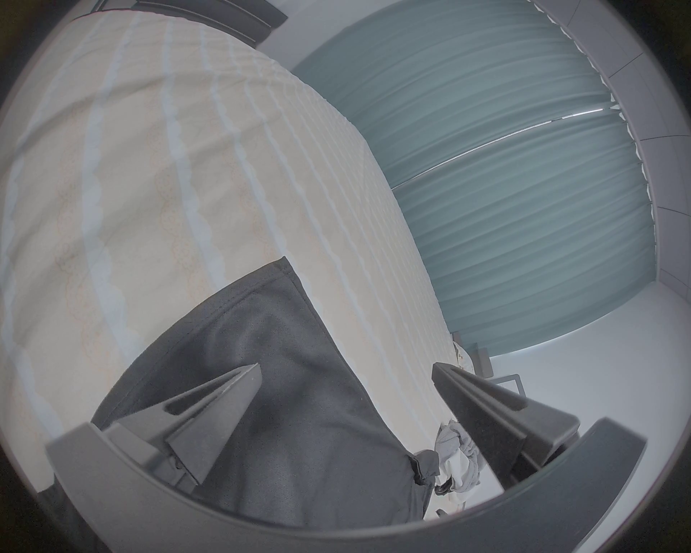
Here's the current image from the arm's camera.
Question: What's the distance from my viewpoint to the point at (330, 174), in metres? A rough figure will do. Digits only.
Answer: 0.35

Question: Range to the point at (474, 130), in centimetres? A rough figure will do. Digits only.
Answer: 93

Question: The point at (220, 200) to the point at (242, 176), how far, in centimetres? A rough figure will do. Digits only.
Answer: 5

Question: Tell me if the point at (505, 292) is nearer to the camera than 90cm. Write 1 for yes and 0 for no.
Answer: 0

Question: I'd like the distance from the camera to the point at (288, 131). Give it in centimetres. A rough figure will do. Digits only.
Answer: 27

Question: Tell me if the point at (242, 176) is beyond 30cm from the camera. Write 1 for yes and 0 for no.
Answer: 0

